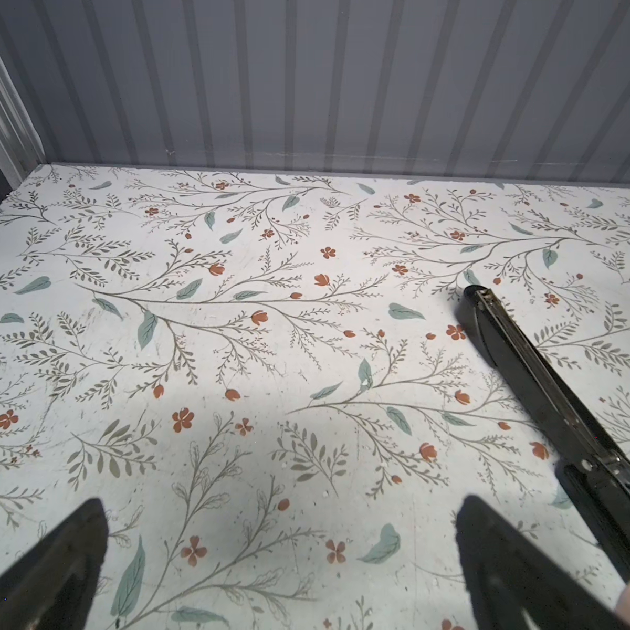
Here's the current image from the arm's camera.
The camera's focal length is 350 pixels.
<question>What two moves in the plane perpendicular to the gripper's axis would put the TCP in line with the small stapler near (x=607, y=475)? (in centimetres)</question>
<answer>right 19.3 / down 8.4</answer>
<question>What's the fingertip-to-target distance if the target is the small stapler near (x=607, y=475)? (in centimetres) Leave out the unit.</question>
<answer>22.6</answer>
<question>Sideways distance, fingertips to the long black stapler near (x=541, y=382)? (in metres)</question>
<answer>right 0.184</answer>
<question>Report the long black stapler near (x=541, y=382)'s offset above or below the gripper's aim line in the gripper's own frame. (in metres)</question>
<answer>down 0.062</answer>
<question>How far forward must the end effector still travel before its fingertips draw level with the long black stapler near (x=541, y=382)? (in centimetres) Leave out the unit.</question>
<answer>13.7</answer>
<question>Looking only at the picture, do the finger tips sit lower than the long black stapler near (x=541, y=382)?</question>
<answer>yes</answer>
